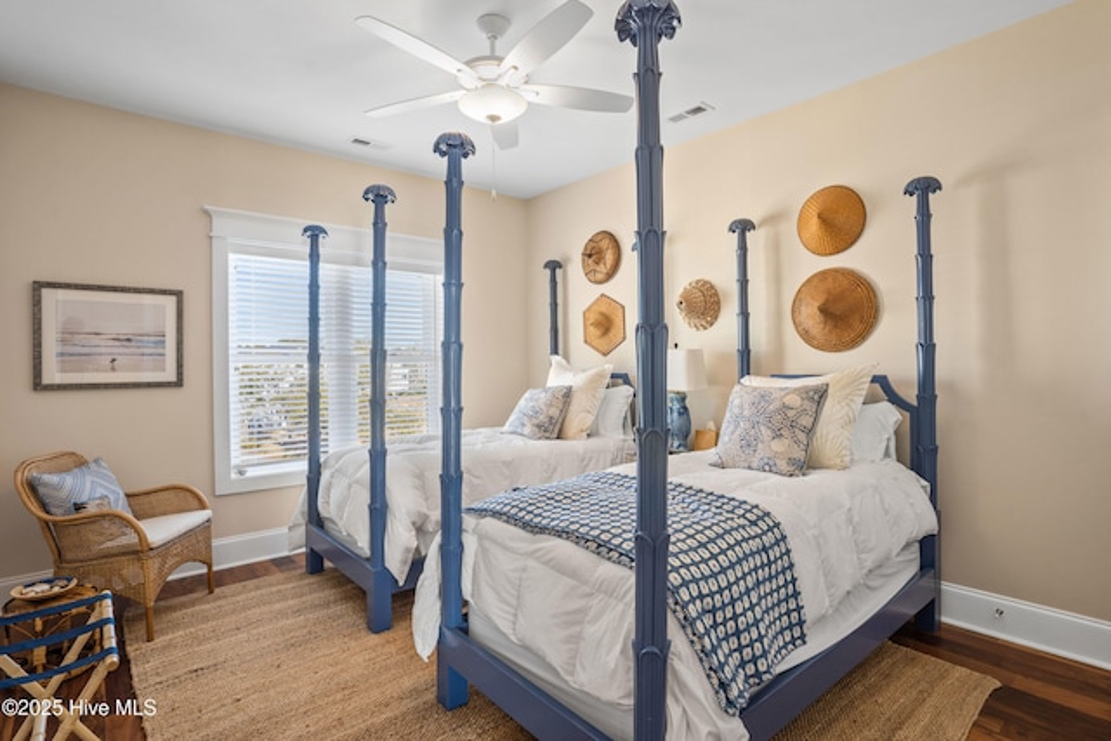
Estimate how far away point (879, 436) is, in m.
2.760
